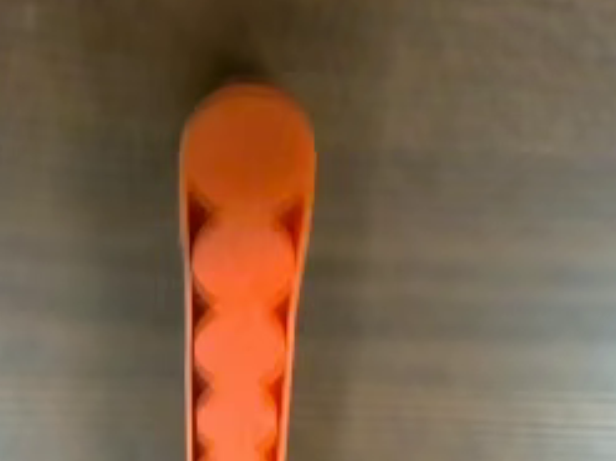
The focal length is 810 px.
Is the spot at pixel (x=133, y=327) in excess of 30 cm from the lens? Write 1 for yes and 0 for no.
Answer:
0
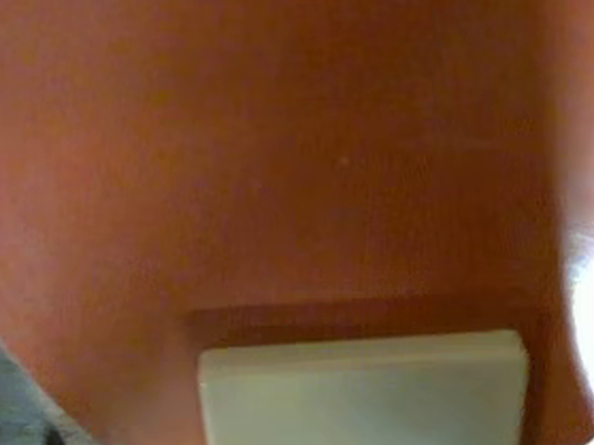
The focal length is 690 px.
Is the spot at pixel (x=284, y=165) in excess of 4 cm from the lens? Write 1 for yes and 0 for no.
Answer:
1
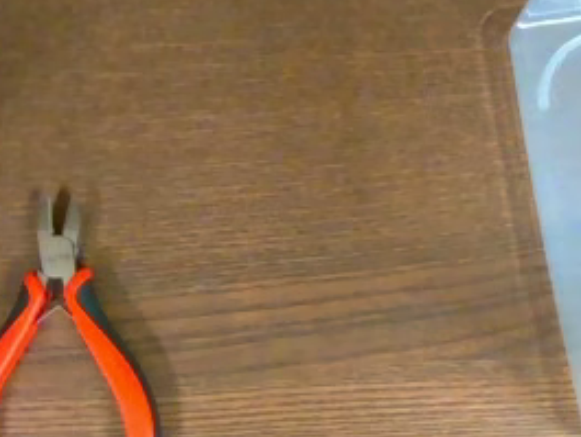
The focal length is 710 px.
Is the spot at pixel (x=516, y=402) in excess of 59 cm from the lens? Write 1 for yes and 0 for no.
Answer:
0
